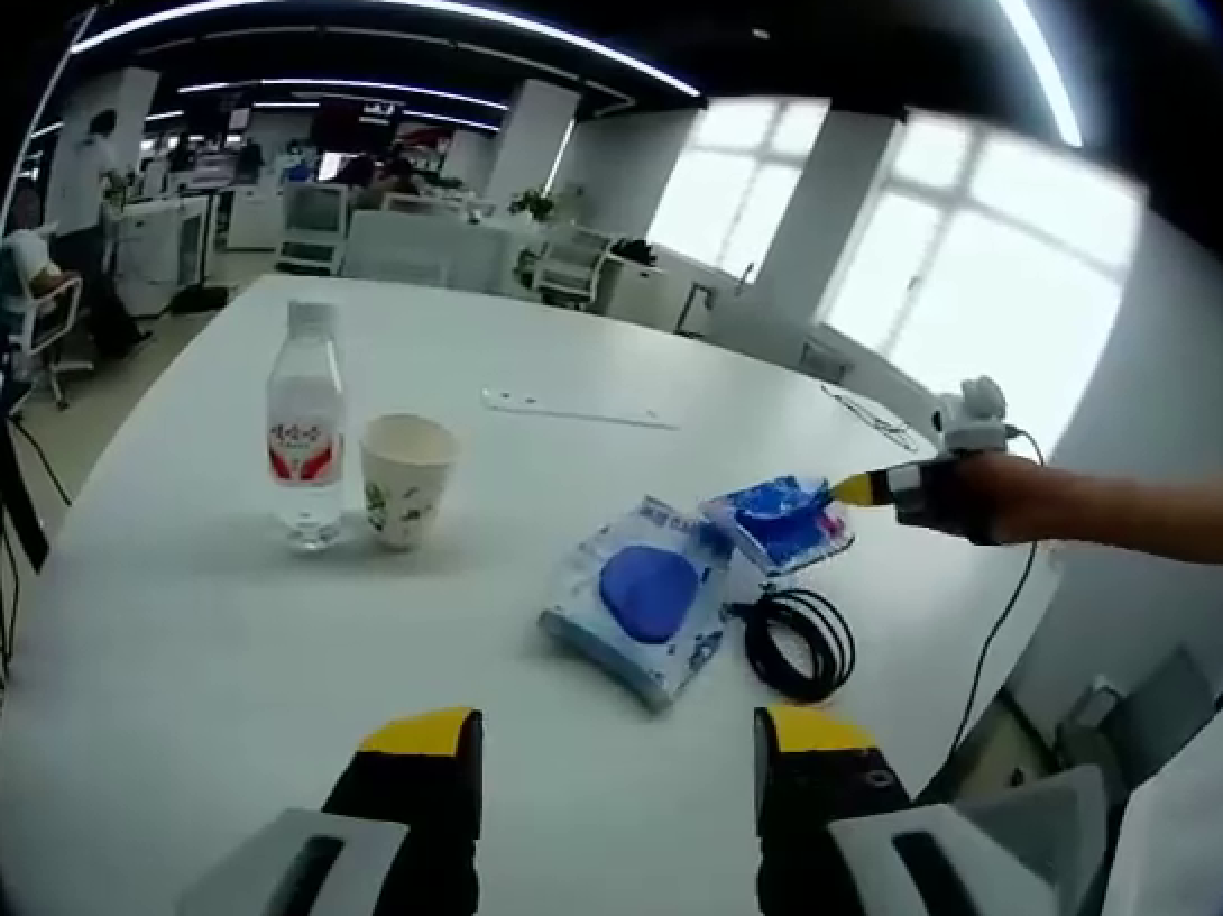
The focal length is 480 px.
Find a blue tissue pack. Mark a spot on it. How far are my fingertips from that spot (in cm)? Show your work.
Where the fingertips would meet: at (611, 688), depth ≈ 12.4 cm
Blue tissue pack: at (638, 593), depth ≈ 36.0 cm
Forward = object depth − fingertip depth = 36.0 − 12.4 = 23.6 cm
Right of the fingertips ≈ 1.6 cm
Down from the fingertips ≈ 1.7 cm
Total distance = √(forward² + right² + down²) = √(23.6² + 1.6² + 1.7²) = 23.7 cm
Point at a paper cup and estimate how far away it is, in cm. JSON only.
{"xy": [405, 486], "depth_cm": 28.9}
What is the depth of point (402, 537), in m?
0.32
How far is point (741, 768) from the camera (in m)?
0.27
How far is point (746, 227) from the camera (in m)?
3.21
